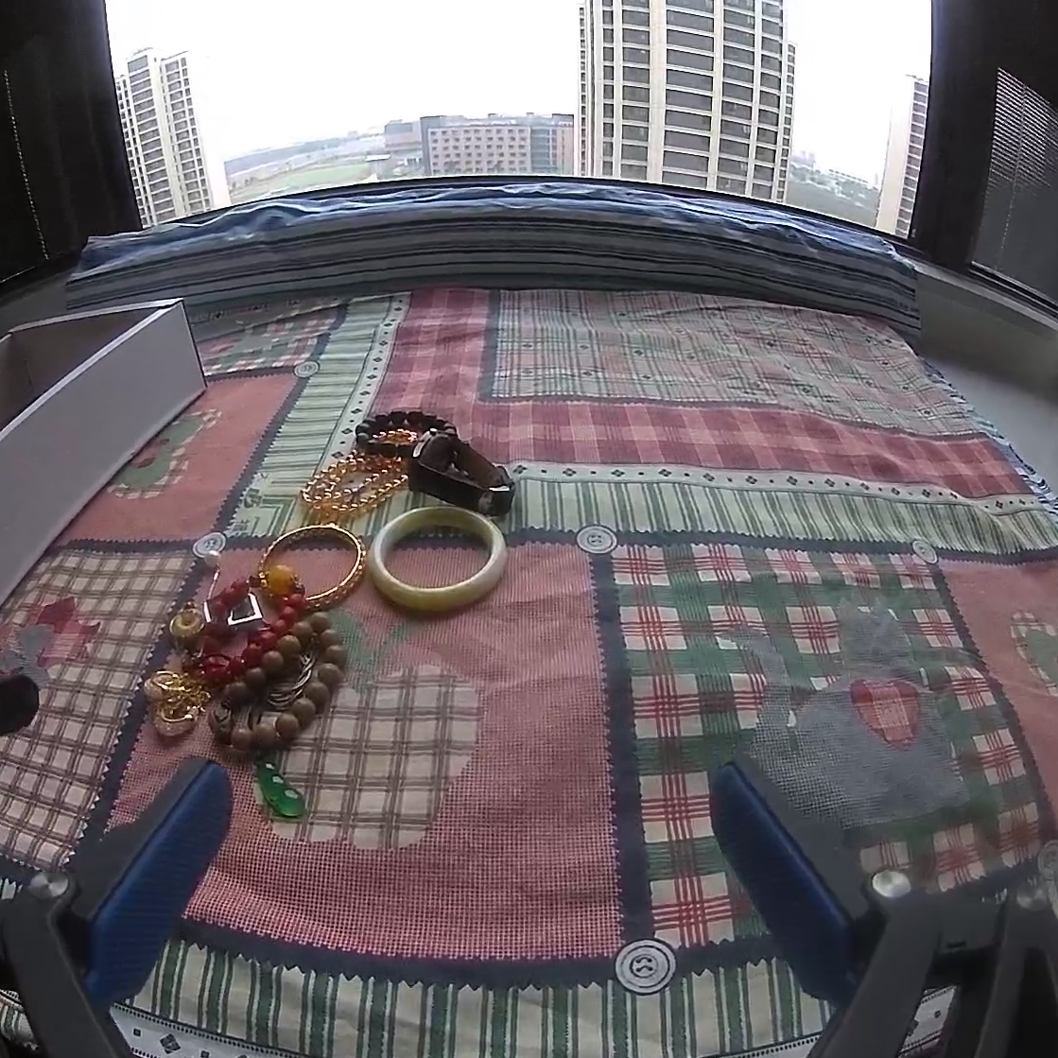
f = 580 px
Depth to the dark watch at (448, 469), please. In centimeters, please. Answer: I'd say 37.6 cm.
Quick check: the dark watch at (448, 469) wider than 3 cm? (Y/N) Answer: Y
